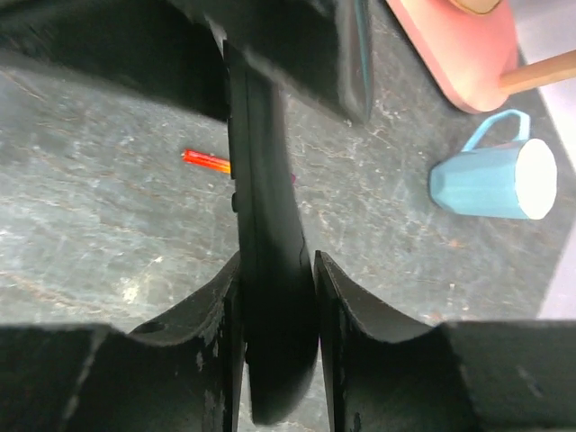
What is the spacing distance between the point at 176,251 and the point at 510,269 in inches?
20.30

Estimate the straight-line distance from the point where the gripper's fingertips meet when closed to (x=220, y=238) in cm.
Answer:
16.3

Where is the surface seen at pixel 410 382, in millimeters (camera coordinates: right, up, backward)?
(11, -15, -31)

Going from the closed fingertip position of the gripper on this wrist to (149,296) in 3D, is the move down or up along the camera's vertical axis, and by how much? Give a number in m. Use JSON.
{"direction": "down", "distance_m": 0.045}

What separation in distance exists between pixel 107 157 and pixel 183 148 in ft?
0.186

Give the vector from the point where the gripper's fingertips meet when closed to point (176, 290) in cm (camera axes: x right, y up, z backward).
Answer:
(-8.7, -4.2, -13.6)

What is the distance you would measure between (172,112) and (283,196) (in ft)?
0.676

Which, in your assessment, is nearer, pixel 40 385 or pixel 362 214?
pixel 40 385

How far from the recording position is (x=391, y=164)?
0.407m

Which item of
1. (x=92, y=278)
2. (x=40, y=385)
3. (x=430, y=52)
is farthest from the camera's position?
(x=430, y=52)

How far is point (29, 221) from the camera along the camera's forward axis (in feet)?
0.769

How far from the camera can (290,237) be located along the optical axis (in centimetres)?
11.3

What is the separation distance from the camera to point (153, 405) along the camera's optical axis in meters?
0.030

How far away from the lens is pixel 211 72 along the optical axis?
0.119m

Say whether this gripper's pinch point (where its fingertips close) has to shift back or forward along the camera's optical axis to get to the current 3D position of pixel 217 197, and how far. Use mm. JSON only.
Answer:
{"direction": "forward", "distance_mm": 152}

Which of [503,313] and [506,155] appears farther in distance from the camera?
[503,313]

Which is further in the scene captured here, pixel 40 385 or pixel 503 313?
pixel 503 313

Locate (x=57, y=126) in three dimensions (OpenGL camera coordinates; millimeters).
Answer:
(-159, 62, -241)

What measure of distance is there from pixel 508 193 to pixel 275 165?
324 millimetres

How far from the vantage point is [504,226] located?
534mm

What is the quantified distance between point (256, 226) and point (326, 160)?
26.6 cm

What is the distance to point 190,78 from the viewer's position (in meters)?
0.113

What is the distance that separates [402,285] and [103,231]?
32.8 cm

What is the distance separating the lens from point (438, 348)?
33 millimetres

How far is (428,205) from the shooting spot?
0.442 meters

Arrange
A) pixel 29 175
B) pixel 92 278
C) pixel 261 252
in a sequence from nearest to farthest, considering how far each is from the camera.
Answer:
pixel 261 252, pixel 29 175, pixel 92 278

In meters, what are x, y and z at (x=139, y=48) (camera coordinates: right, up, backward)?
(-0.041, 0.047, -0.098)
